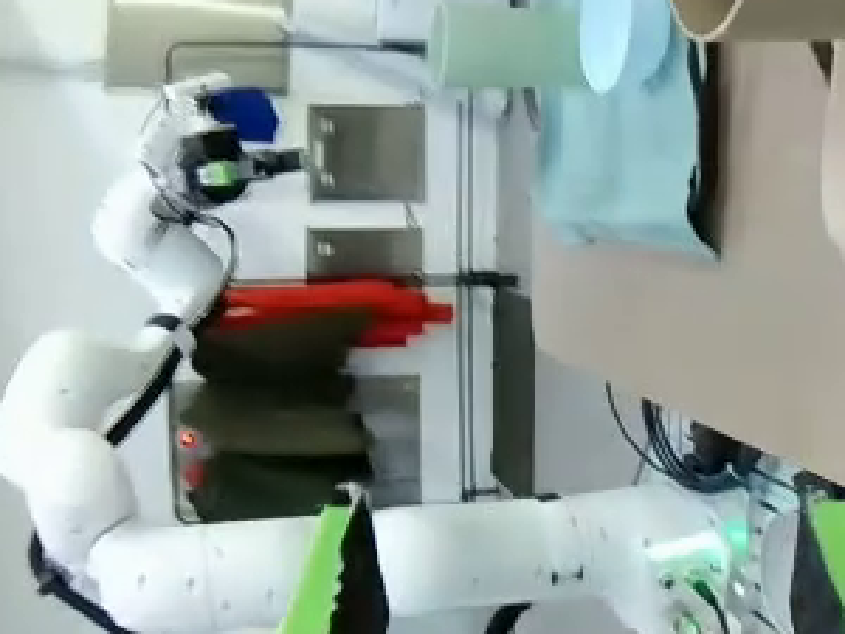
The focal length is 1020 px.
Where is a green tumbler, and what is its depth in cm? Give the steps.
Pixel: (480, 43)
Opposite edges: (507, 9), (507, 85)
Size in the image = 85 - 9 = 76 px
True size ~ 7.4 cm
Distance from the camera = focal length * true size / size in the image = 1020 * 7.4 / 76 = 99.3 cm
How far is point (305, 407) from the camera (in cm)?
453.0
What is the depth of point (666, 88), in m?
0.832
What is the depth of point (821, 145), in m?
0.641
